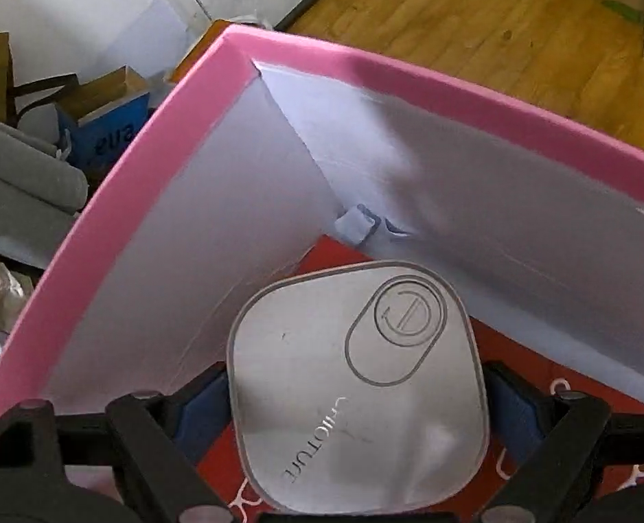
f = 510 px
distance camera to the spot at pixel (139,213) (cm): 11.0
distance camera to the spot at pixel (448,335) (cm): 12.1
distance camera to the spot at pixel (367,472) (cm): 11.2
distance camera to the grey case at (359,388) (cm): 12.0
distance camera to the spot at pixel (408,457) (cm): 11.1
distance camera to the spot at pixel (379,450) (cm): 11.3
